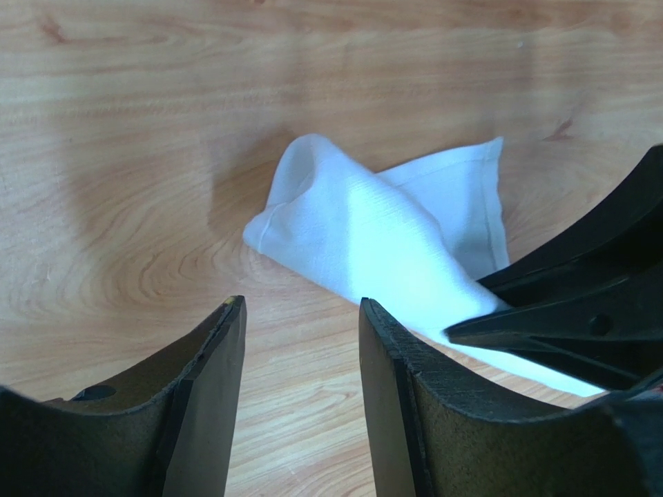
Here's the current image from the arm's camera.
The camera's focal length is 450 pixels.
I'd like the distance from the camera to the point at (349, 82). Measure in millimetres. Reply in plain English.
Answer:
I'd estimate 201 mm.
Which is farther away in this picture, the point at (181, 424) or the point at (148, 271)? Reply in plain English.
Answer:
The point at (148, 271) is farther.
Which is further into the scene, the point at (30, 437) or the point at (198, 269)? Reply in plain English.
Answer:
The point at (198, 269) is more distant.
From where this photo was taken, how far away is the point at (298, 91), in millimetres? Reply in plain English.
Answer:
Maybe 190 mm.
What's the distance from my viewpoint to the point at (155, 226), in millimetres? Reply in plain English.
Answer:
The point at (155, 226) sits about 173 mm away.
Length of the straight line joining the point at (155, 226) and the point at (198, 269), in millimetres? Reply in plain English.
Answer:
Close to 25 mm.
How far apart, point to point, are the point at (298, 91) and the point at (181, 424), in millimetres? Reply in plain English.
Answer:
~154 mm
